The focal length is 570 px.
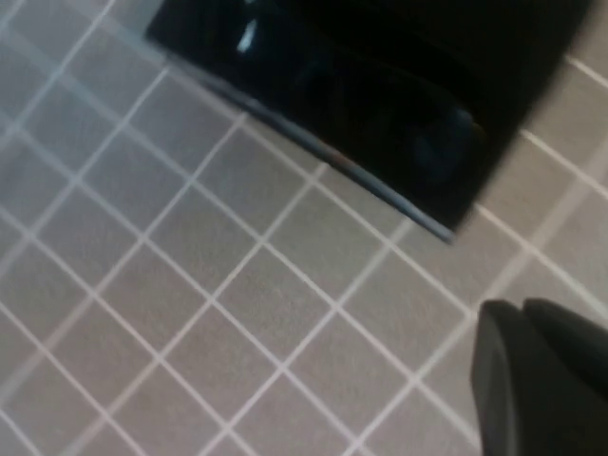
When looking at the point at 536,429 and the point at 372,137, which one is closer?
the point at 536,429

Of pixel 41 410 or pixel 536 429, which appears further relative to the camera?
pixel 41 410

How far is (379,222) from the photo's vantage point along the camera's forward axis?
0.899 ft

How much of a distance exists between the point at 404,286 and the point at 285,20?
13.4 cm

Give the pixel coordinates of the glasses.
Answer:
(380, 114)

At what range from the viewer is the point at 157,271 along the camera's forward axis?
289mm

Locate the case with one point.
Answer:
(446, 203)

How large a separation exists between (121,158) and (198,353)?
0.356 feet

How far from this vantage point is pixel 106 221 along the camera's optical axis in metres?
0.30

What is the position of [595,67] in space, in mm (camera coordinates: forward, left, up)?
(266, -138, 77)

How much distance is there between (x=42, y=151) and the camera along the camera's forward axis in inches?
12.02

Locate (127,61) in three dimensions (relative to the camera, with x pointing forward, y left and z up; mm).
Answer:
(302, 88, 91)

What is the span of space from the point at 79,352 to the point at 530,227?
228 mm

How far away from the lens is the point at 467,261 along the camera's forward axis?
0.874 feet

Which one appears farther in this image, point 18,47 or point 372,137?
point 18,47

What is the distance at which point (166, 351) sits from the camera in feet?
0.93

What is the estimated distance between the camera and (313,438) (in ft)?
0.89

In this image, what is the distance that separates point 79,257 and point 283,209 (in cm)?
10.9

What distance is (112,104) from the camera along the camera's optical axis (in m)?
0.30
